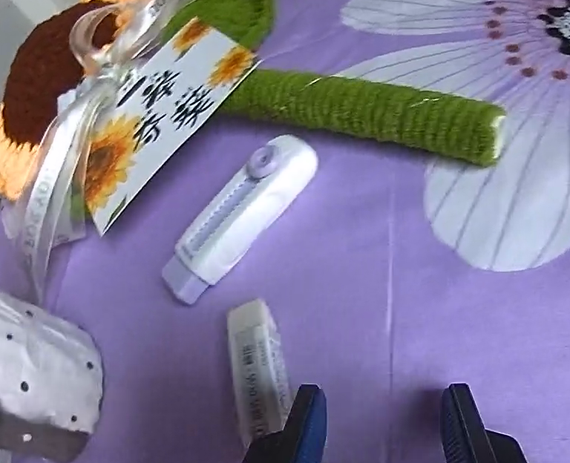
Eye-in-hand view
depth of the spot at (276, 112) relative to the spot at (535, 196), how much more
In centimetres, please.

5.8 cm

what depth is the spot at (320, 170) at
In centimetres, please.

18.7 cm

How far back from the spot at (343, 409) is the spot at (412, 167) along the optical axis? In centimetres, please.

3.3 cm

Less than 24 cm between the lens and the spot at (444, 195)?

yes

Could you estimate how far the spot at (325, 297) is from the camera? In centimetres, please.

15.6 cm

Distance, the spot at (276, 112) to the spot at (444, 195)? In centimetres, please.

8.2 cm

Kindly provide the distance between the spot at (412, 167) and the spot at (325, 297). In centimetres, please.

5.8 cm

